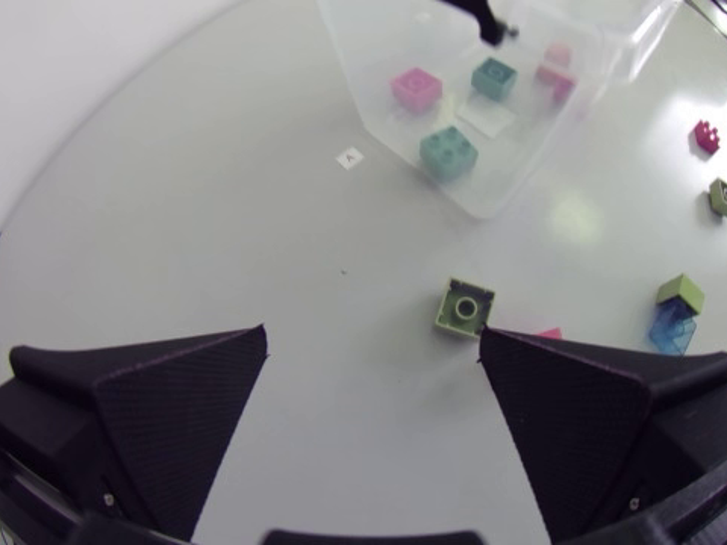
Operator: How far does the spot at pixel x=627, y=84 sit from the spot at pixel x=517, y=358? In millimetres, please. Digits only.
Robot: 410
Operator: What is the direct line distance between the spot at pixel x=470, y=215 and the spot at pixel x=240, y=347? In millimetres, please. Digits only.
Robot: 198
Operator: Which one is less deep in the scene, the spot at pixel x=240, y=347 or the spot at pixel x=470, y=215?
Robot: spot at pixel x=240, y=347
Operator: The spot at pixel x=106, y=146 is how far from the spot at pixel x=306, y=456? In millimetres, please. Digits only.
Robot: 411
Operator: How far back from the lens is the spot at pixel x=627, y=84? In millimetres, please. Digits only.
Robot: 270
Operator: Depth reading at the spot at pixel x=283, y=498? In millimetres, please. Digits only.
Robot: 194
